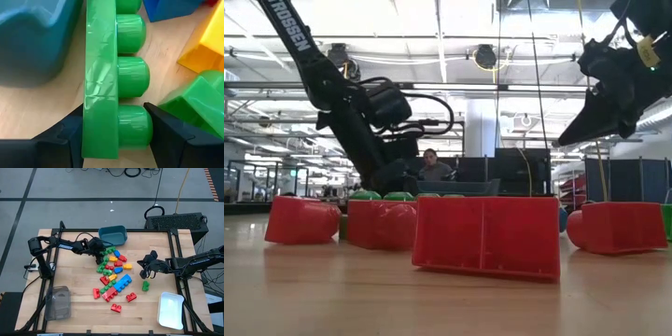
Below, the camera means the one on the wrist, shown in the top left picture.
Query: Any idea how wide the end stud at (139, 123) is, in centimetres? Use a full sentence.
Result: The span of the end stud at (139, 123) from edge to edge is 1.8 centimetres.
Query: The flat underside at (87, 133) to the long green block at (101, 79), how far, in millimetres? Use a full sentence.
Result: Taking depth into account, the flat underside at (87, 133) and the long green block at (101, 79) are 28 millimetres apart.
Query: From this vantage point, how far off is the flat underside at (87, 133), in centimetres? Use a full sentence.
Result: In this image, the depth of the flat underside at (87, 133) is roughly 7.6 centimetres.
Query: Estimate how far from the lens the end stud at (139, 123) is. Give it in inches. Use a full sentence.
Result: Looking through the camera, the end stud at (139, 123) is about 3.1 inches away.
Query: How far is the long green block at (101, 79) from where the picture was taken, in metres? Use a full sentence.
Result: The long green block at (101, 79) is at a depth of 0.082 metres.
